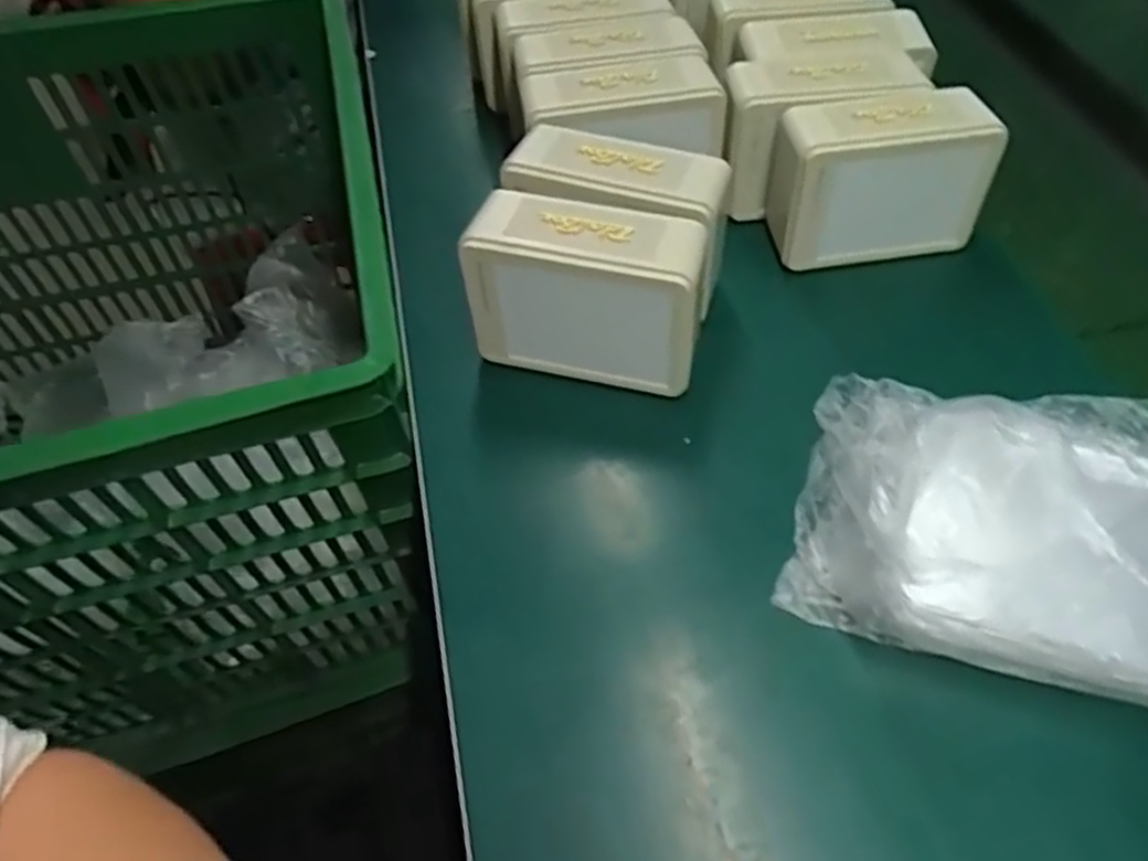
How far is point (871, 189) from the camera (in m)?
0.525
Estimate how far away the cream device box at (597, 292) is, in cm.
50.1
